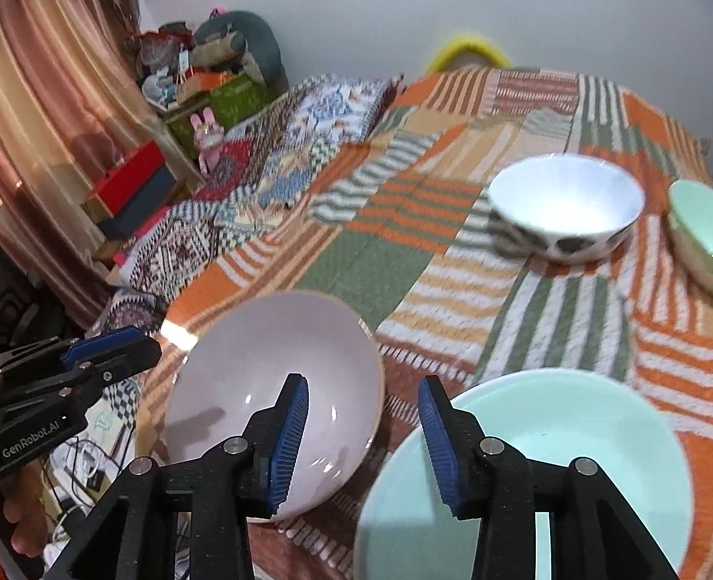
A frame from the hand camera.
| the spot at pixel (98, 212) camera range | 71.5 cm |
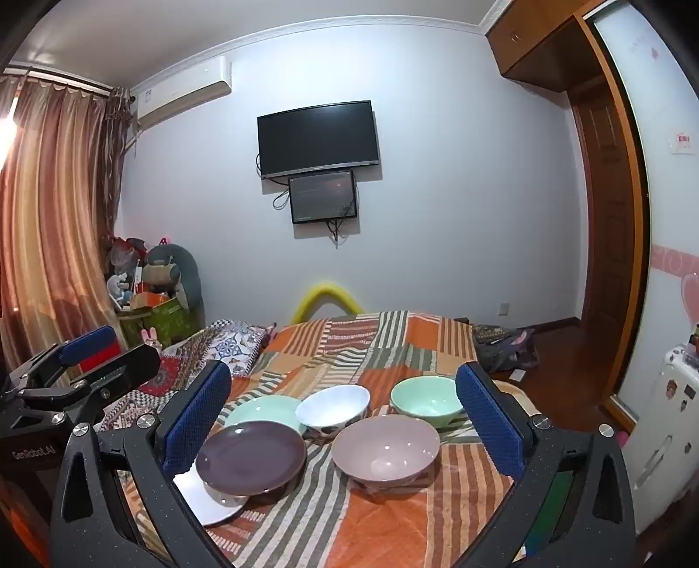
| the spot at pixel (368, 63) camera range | 134.6 cm |
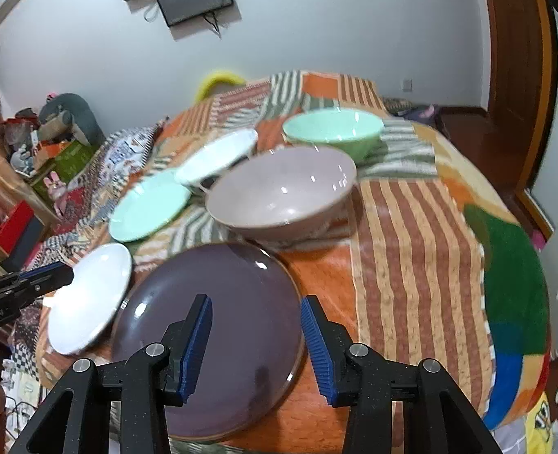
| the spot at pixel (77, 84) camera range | 110.7 cm |
